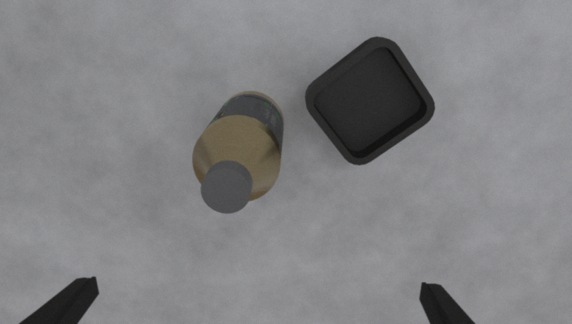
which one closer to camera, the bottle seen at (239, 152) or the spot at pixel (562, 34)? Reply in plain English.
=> Of the bottle seen at (239, 152) and the spot at pixel (562, 34), the one in front from the camera's view is the bottle seen at (239, 152).
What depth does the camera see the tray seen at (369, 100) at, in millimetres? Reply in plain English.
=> The distance from the camera to the tray seen at (369, 100) is 353 mm.
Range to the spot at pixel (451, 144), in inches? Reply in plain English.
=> The spot at pixel (451, 144) has a depth from the camera of 14.6 in.
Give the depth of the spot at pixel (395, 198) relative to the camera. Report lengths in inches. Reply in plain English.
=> Measured from the camera, the spot at pixel (395, 198) is 15.5 in away.
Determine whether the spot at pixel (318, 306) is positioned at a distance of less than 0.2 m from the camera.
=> no
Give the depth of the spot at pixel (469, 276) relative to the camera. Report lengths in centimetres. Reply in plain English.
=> The z-distance from the camera to the spot at pixel (469, 276) is 42.7 cm.
